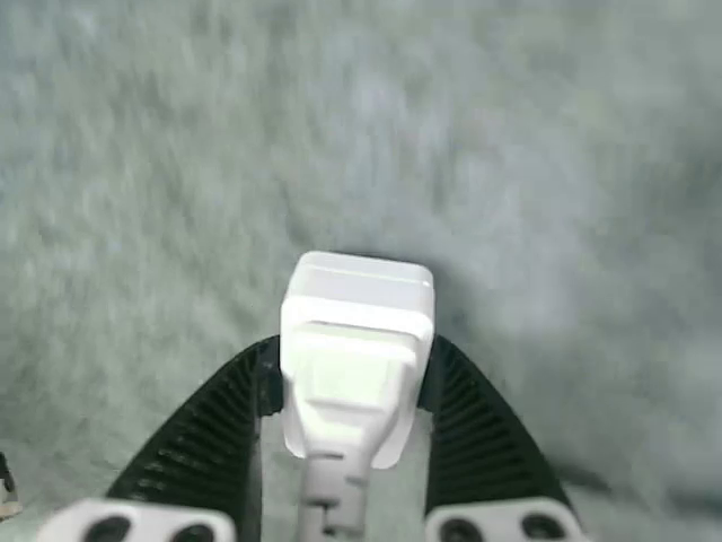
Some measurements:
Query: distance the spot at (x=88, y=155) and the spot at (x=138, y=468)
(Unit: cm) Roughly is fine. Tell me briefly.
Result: 7 cm
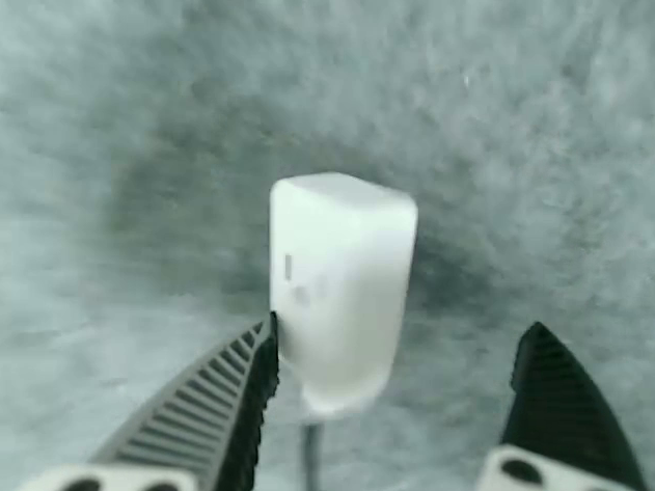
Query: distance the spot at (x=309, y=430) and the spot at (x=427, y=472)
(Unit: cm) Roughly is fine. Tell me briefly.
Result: 4 cm
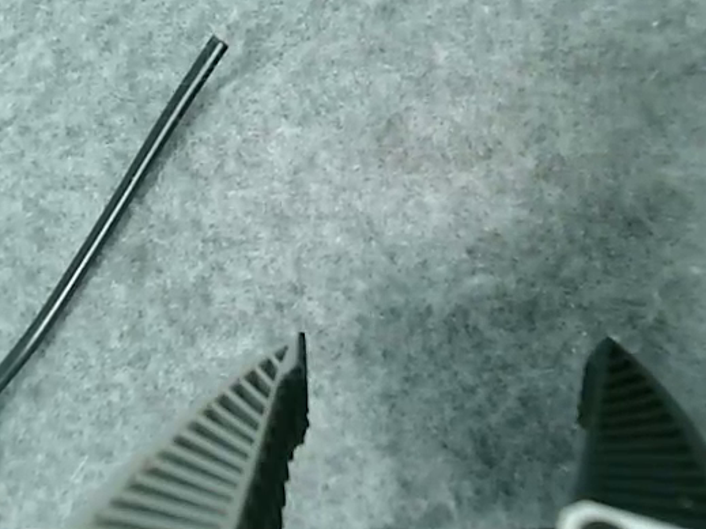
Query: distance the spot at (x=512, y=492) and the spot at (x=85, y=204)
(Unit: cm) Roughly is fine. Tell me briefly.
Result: 13 cm
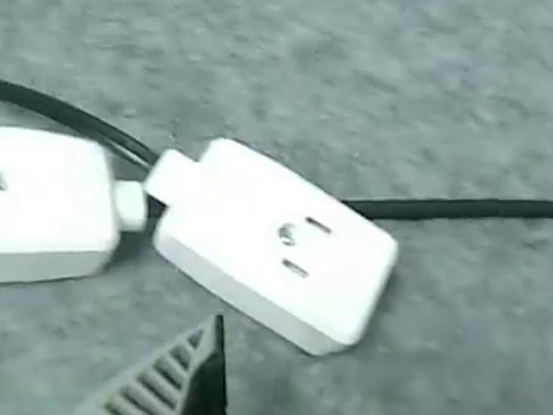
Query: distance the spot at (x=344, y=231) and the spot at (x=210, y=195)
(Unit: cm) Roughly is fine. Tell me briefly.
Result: 3 cm
